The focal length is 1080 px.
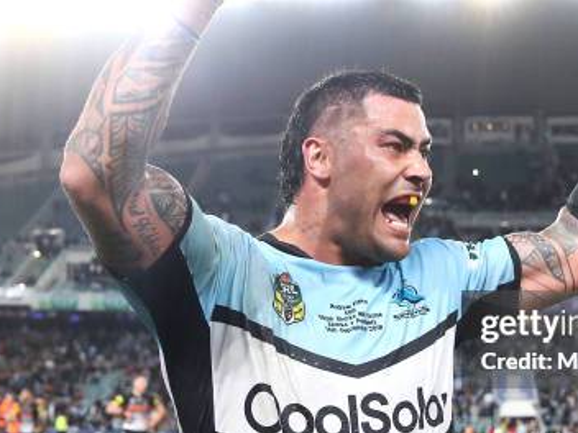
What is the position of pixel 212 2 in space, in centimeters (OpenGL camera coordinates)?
(-16, 46, -236)

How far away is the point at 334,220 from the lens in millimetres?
2739

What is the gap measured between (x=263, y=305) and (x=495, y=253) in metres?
0.77

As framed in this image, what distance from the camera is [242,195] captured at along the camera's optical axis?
46.8 m

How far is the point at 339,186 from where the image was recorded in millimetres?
2724

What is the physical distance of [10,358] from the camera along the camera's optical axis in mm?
44315

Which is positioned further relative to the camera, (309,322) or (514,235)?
(514,235)

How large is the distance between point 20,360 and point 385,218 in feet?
142

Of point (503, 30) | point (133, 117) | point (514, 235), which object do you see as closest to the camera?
point (133, 117)

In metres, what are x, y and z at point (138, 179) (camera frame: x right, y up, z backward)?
(-0.32, 0.08, -2.36)

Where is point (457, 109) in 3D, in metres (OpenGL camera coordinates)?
(7.57, 4.84, -48.46)

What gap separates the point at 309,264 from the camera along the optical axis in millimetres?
2708

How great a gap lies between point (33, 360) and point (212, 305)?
142ft

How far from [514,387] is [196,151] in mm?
21907

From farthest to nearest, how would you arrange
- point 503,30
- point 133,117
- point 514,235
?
point 503,30 → point 514,235 → point 133,117

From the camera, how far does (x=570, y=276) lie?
9.79 feet

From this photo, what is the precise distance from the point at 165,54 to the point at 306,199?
0.68m

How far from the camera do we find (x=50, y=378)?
1665 inches

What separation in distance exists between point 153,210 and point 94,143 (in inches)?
7.6

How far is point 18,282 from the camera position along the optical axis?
43811 mm

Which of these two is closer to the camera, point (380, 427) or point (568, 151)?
point (380, 427)

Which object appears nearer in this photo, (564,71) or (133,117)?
(133,117)

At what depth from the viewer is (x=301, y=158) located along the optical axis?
2.87 metres
